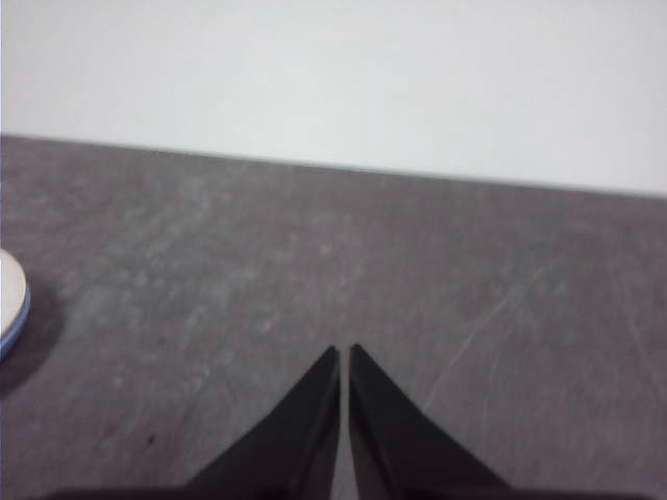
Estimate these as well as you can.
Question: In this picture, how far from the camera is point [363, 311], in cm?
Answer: 38.8 centimeters

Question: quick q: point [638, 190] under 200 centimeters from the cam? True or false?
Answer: True

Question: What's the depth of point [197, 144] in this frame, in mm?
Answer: 729 millimeters

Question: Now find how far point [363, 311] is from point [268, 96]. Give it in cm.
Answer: 42.4 centimeters

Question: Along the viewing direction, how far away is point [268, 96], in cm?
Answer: 68.6 centimeters

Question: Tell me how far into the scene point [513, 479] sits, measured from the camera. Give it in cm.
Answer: 25.8 centimeters

